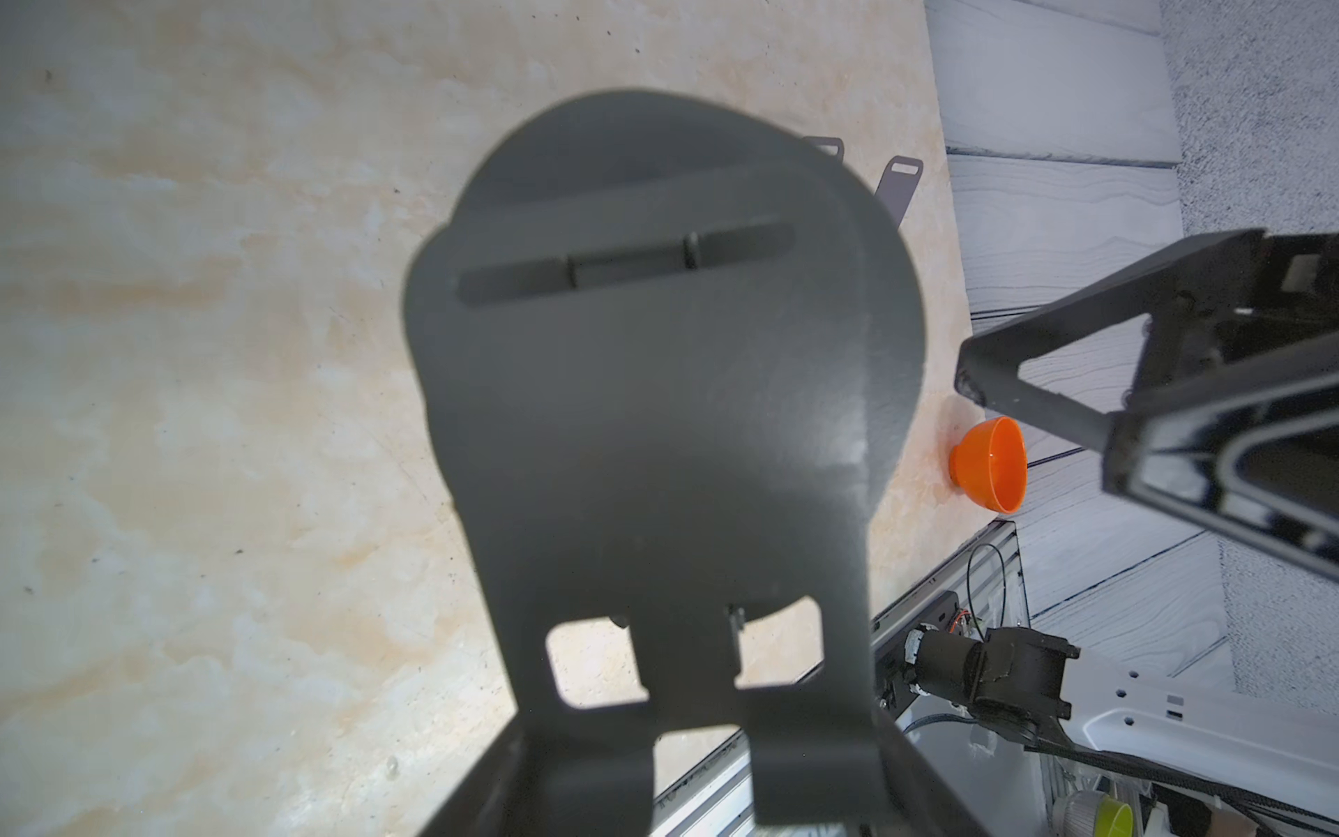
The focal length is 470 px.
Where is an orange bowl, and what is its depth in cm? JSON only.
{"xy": [987, 460], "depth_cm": 54.6}
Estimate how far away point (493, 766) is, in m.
0.071
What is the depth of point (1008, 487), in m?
0.579
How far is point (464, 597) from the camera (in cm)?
25.9
